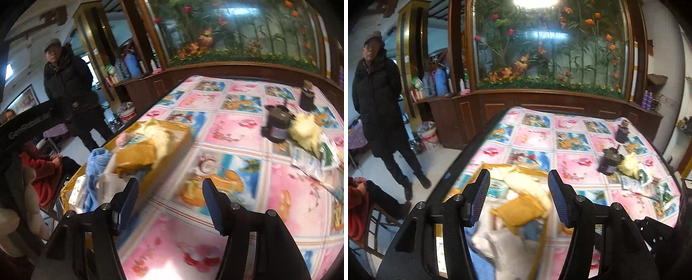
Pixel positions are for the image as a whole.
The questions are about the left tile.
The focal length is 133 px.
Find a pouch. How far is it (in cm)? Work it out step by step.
Location: (138, 156)
Opposite edges: (115, 164), (156, 152)
Span in pixels = √((156 − 115)² + (164 − 152)²) = 43 px
Actual span ≈ 7.1 cm
Depth = focal length × actual span / span in pixels = 133 × 7.1 / 43 = 22.0 cm
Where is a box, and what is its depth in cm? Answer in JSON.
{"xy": [170, 155], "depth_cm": 21.7}
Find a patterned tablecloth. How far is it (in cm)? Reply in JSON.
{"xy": [226, 133], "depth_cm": 27.5}
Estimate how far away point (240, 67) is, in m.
0.925
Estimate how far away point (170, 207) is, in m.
0.189
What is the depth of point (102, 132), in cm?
129.8
